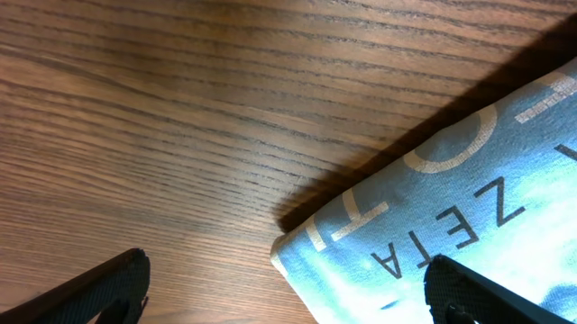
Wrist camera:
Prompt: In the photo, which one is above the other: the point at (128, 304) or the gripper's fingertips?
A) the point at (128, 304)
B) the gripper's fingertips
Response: B

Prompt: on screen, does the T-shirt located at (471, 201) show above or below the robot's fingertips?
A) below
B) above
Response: B

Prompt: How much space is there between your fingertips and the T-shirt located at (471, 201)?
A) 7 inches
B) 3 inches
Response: B

